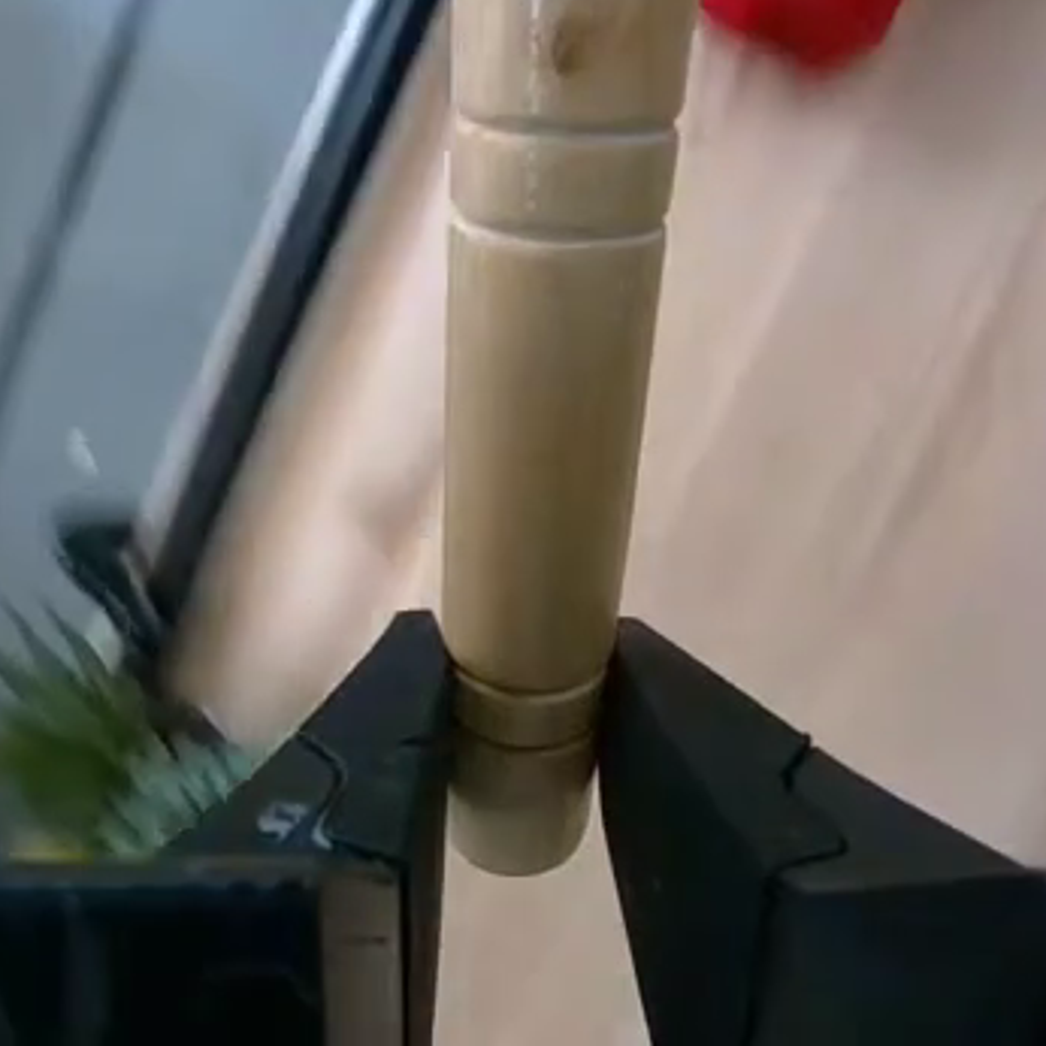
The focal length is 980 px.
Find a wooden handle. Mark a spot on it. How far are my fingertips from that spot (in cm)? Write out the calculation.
Where the fingertips would meet: pixel (517, 681), depth ≈ 11.0 cm
Wooden handle: pixel (572, 22), depth ≈ 6.3 cm
Ahead = object depth − fingertip depth = 6.3 − 11.0 = -4.7 cm
Right of the fingertips ≈ -0.1 cm
Down from the fingertips ≈ -5.1 cm
Distance = √(ahead² + right² + down²) = √((-4.7)² + (-0.1)² + (-5.1)²) = 6.9 cm
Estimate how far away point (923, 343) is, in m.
0.309
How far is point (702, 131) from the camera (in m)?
0.349
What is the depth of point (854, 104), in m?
0.324
